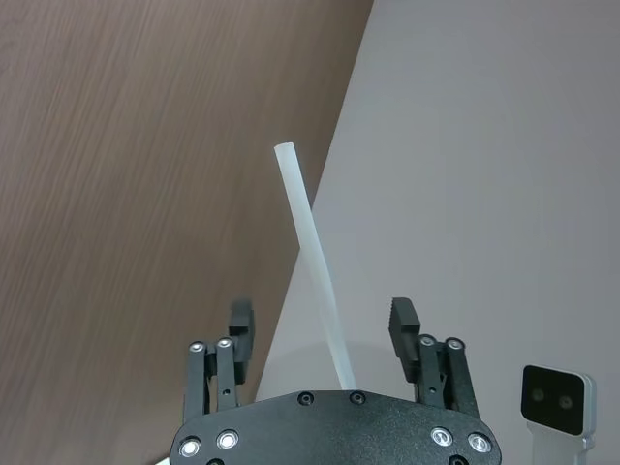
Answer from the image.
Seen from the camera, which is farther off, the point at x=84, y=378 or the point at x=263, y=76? The point at x=263, y=76 is the farther one.
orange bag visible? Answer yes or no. no
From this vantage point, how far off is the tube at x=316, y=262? 15.7 centimeters.
